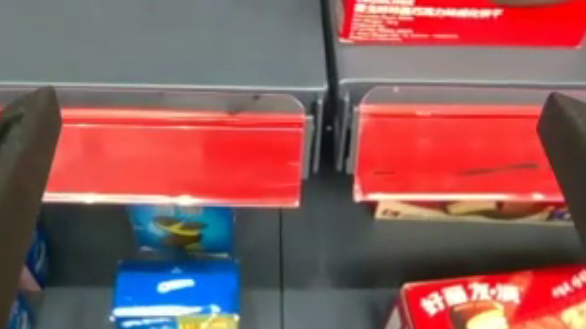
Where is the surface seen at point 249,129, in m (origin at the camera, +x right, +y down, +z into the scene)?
(-0.016, -0.013, 0.226)

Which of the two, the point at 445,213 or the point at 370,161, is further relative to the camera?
the point at 445,213

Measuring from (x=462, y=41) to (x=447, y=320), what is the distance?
305 mm

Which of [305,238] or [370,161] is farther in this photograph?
[305,238]

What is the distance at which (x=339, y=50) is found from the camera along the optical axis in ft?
0.780

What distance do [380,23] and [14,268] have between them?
0.558ft

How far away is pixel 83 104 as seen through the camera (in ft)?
0.735

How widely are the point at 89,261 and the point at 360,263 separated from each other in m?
0.267

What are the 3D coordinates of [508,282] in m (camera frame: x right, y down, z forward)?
(0.168, 0.092, 0.503)

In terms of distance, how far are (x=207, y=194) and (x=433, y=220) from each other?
1.478 ft

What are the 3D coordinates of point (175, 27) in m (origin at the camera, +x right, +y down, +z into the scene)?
(-0.047, -0.054, 0.242)

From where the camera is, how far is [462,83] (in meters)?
0.231

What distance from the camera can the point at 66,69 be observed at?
22.6 cm

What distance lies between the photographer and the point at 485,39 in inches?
9.37

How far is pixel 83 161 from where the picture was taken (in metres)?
0.231

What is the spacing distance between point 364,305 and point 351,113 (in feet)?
1.333

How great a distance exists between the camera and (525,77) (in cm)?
23.3

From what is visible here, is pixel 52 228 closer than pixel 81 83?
No

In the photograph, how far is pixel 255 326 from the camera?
1.924 feet

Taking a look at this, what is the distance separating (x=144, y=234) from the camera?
587 millimetres
